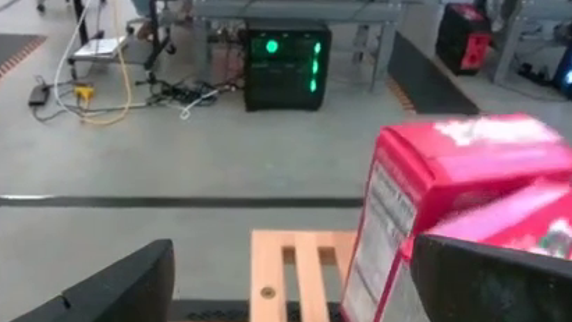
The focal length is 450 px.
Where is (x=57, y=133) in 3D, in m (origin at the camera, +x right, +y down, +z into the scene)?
(-1.120, -0.137, 2.129)

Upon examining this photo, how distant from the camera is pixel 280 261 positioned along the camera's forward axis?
0.973 feet

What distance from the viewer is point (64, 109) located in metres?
2.339

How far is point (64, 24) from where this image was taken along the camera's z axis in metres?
3.349

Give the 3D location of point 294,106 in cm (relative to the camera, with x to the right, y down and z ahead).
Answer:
(4.0, -29.4, 249.0)

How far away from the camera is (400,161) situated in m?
0.183

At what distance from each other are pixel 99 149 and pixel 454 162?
207.7 centimetres

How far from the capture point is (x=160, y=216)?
166.3cm

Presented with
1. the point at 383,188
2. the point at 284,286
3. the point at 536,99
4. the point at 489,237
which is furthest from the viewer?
the point at 536,99

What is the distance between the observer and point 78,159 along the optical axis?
6.398ft

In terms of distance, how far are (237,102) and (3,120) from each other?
1.224 m

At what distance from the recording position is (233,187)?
185.0 cm

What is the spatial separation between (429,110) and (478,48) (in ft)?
2.058

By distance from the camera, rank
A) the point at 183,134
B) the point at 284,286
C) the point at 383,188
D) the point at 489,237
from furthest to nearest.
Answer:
the point at 183,134, the point at 284,286, the point at 383,188, the point at 489,237

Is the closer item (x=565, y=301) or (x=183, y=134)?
(x=565, y=301)

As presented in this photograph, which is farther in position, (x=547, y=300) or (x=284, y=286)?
(x=284, y=286)

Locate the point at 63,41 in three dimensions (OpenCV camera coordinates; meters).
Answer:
(-1.578, -0.849, 3.096)

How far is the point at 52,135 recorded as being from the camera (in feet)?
6.889

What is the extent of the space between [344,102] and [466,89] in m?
0.760

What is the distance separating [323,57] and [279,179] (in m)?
0.774

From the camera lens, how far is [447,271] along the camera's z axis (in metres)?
0.090

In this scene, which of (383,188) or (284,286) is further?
(284,286)

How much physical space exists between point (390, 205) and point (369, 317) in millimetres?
69
